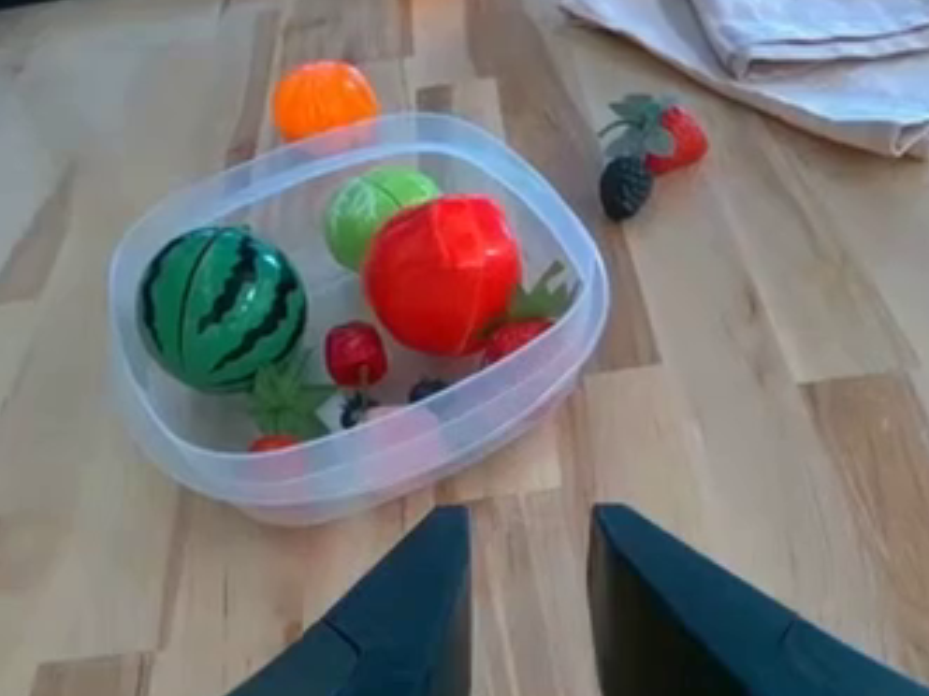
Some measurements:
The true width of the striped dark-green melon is 5.6 cm.
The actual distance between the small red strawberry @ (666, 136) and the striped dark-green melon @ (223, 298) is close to 20.6 cm.
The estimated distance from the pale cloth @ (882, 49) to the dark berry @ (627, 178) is 16.5 cm.
